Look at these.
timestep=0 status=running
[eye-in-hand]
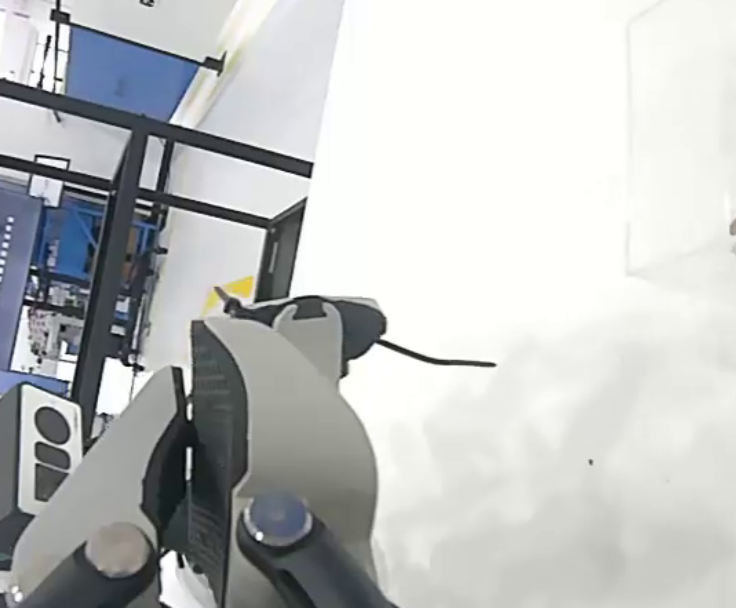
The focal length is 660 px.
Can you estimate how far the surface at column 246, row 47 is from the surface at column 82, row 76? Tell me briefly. Looks like 120.4 cm.
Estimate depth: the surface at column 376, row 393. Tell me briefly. 44.4 cm or so.
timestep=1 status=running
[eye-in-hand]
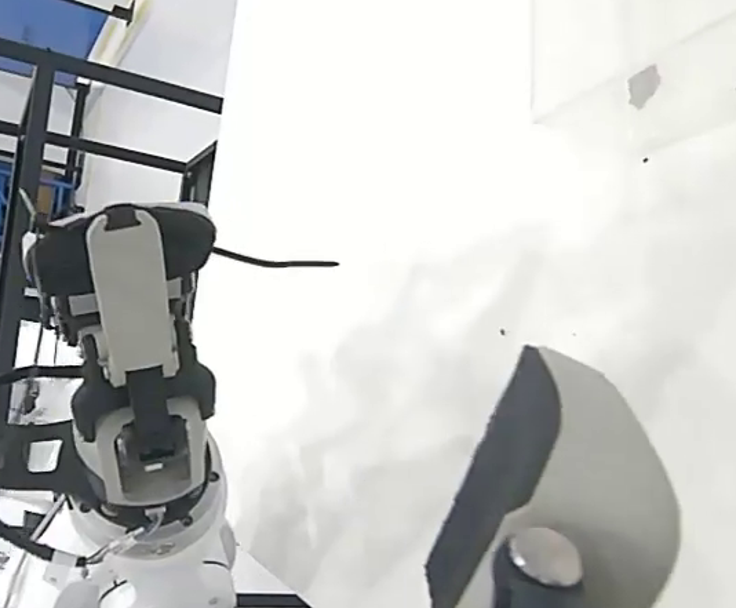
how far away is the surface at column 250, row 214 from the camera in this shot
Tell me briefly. About 51.9 cm.
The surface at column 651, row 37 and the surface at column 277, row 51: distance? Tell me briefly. Around 34.4 cm.
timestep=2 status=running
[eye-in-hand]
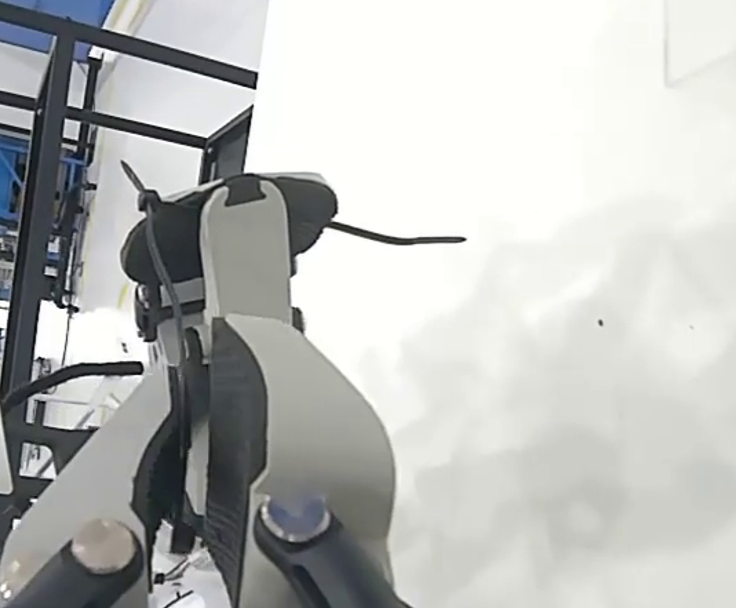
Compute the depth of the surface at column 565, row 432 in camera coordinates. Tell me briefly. Its depth is about 27.1 cm.
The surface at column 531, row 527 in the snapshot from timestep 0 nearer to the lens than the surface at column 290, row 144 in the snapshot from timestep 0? Yes
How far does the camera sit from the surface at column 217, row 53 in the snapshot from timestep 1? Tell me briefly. Looks like 255.1 cm.
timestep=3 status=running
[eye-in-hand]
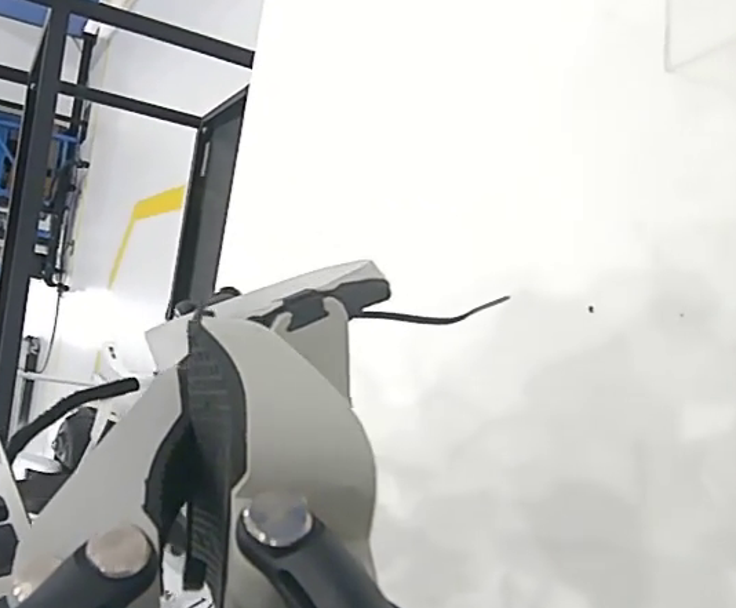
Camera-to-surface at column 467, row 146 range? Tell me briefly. It's 33.7 cm away.
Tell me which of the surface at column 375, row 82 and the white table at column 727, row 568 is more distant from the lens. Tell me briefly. The surface at column 375, row 82, by depth.
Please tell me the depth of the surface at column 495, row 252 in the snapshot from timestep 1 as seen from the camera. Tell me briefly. Looks like 29.9 cm.
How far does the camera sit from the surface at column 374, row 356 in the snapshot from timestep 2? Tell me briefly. 38.0 cm or so.
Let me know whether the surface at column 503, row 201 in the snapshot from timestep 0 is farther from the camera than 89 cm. No
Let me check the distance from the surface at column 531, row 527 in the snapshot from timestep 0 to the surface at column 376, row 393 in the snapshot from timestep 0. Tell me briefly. Estimated: 15.8 cm.
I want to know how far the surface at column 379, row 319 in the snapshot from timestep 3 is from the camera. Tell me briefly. It's roughly 36.6 cm from the lens.
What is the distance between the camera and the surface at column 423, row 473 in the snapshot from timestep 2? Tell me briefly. Maybe 33.2 cm.
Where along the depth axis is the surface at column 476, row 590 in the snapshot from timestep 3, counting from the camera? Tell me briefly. About 28.5 cm.
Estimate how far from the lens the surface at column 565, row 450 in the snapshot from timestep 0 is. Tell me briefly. About 30.0 cm from the camera.
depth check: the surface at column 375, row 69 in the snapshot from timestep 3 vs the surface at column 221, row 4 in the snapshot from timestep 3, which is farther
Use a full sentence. The surface at column 221, row 4 in the snapshot from timestep 3 is the more distant one.
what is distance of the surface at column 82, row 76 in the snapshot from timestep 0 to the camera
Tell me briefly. Its depth is about 404.7 cm.
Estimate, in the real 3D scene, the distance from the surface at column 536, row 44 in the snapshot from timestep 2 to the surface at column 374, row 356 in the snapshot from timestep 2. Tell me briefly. My estimate is 17.4 cm.
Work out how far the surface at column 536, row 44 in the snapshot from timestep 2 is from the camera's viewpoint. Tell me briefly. It's roughly 31.6 cm from the lens.
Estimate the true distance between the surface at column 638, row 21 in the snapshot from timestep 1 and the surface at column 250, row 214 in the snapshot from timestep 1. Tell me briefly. Just about 32.5 cm.
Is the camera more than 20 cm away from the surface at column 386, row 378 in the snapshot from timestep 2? Yes
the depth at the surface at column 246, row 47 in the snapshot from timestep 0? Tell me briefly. 370.5 cm or so.
